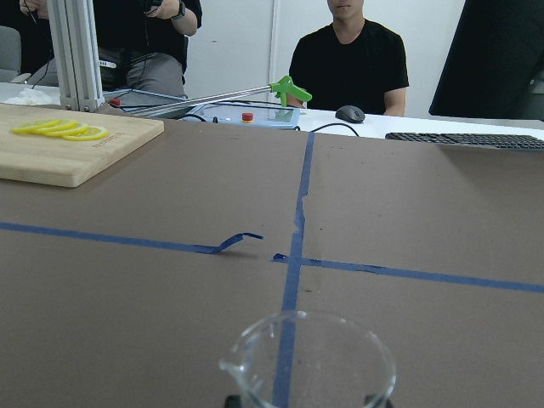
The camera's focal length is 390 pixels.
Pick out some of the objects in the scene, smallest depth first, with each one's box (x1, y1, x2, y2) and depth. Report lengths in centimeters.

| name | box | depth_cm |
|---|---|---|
| blue tape | [272, 133, 314, 407] | 20.0 |
| wooden cutting board | [0, 104, 164, 187] | 43.4 |
| yellow lemon slice | [10, 119, 61, 133] | 50.7 |
| yellow lemon slice | [42, 122, 89, 137] | 52.0 |
| yellow lemon slice | [31, 120, 78, 134] | 52.2 |
| yellow lemon slice | [62, 127, 108, 141] | 52.2 |
| black monitor | [429, 0, 544, 120] | 67.5 |
| red button | [241, 112, 253, 122] | 99.1 |
| black keyboard | [385, 133, 544, 150] | 103.7 |
| green reacher grabber tool | [130, 76, 312, 116] | 118.2 |
| black computer mouse | [335, 105, 365, 123] | 121.0 |

